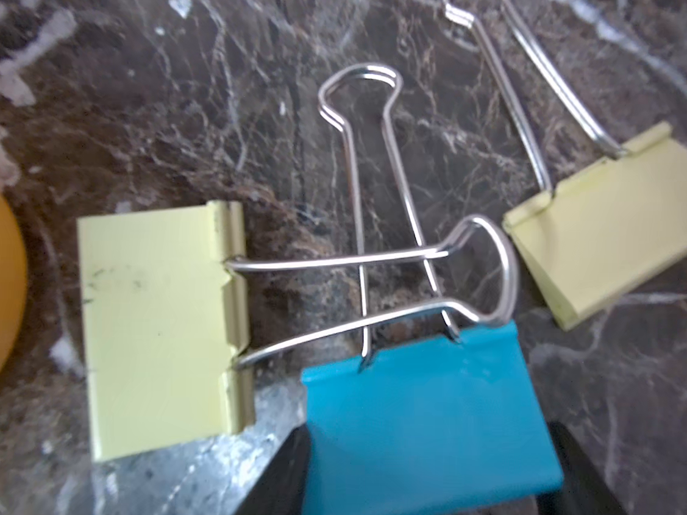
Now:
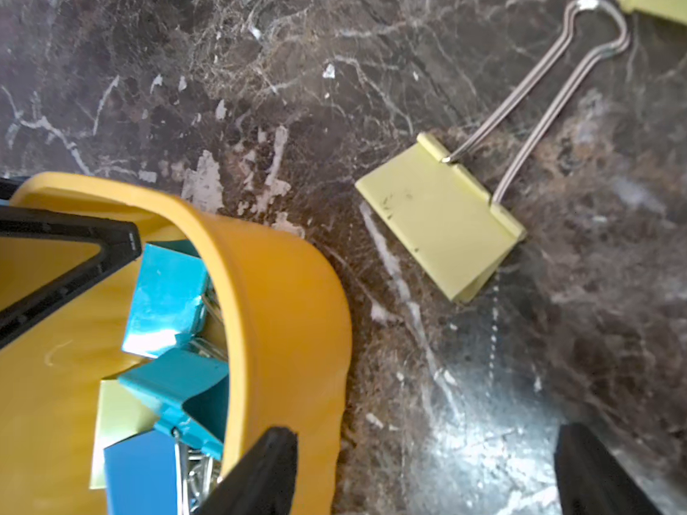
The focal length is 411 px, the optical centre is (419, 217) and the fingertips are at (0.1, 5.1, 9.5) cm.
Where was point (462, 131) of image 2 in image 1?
[295, 215]
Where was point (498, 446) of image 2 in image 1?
out of view
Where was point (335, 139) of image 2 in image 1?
[137, 95]
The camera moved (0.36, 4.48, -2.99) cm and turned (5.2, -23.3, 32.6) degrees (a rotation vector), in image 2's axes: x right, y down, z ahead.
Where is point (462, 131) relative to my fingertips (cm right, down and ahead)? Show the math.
In image 1: (295, 215)
Lens distortion: small
With the camera's turn undone = (295, 215) rotated by (-5.2, 23.3, -32.6) degrees = (485, 270)
Parallax in y = 270 − 131 = 139 px
Pixels from centre = 270 − 217 = 53 px
Depth = (focal length × move down − pixels from centre × move ahead) / parallax = (411 × 4.48 − 53 × (-2.99)) / 139 = (1841.28 − (-158.47)) / 139 = 1999.75 / 139 = 14.4 cm
Right of the camera ≈ 1.5 cm
Down from the camera ≈ -2.8 cm
Offset = (right, down, depth) − fingertips = (1.5, -2.8, 14.4) − (0.1, 5.1, 9.5) = (1.4, -7.9, 4.9) cm
Between the fingers? no
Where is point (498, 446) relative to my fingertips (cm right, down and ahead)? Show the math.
In image 1: out of view, so can't triangulate
Depth ≈ 13.9 cm
Right of the camera ≈ 2.7 cm
Down from the camera ≈ 7.2 cm
Offset = (right, down, depth) − fingertips = (2.7, 7.2, 13.9) − (0.1, 5.1, 9.5) = (2.6, 2.1, 4.4) cm
Between the fingers? no
